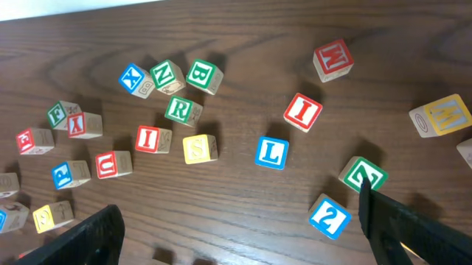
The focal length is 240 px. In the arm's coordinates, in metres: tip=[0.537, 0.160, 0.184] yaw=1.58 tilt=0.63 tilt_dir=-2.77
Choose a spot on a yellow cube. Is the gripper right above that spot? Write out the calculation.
Yellow cube: pixel (200, 150)
Where the gripper would land: (275, 186)
Error right in the picture ≈ -0.078 m
Error up in the picture ≈ 0.040 m
Picture right, in the arm's axes = (cos(yaw), sin(yaw)) = (cos(1.58), sin(1.58)) = (-0.009, 1.000)
Picture up, in the arm's axes = (-sin(yaw), cos(yaw)) = (-1.000, -0.009)
Move = error right · picture right + error up · picture up = -0.078 · (-0.009, 1.000) + 0.040 · (-1.000, -0.009) = (-0.039, -0.078) m
Goal = tip + move = (0.537, 0.160) + (-0.039, -0.078) = (0.498, 0.082) m
Length of the move = √((-0.039)² + (-0.078)²) = 0.087 m
Lined up (within 0.02 m)? 0.087 ≥ 0.02, so no
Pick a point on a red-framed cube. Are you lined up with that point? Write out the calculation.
Red-framed cube: pixel (304, 110)
Where the gripper would land: (275, 186)
Error right in the picture ≈ 0.035 m
Error up in the picture ≈ 0.080 m
Picture right, in the arm's axes = (cos(yaw), sin(yaw)) = (cos(1.58), sin(1.58)) = (-0.009, 1.000)
Picture up, in the arm's axes = (-sin(yaw), cos(yaw)) = (-1.000, -0.009)
Move = error right · picture right + error up · picture up = 0.035 · (-0.009, 1.000) + 0.080 · (-1.000, -0.009) = (-0.080, 0.034) m
Goal = tip + move = (0.537, 0.160) + (-0.080, 0.034) = (0.457, 0.194) m
Length of the move = √((-0.080)² + 0.034²) = 0.087 m
Lined up (within 0.02 m)? 0.087 ≥ 0.02, so no
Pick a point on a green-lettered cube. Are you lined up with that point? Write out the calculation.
Green-lettered cube: pixel (205, 74)
Where the gripper would land: (275, 186)
Error right in the picture ≈ -0.073 m
Error up in the picture ≈ 0.127 m
Picture right, in the arm's axes = (cos(yaw), sin(yaw)) = (cos(1.58), sin(1.58)) = (-0.009, 1.000)
Picture up, in the arm's axes = (-sin(yaw), cos(yaw)) = (-1.000, -0.009)
Move = error right · picture right + error up · picture up = -0.073 · (-0.009, 1.000) + 0.127 · (-1.000, -0.009) = (-0.126, -0.074) m
Goal = tip + move = (0.537, 0.160) + (-0.126, -0.074) = (0.411, 0.086) m
Length of the move = √((-0.126)² + (-0.074)²) = 0.146 m
Lined up (within 0.02 m)? 0.146 ≥ 0.02, so no
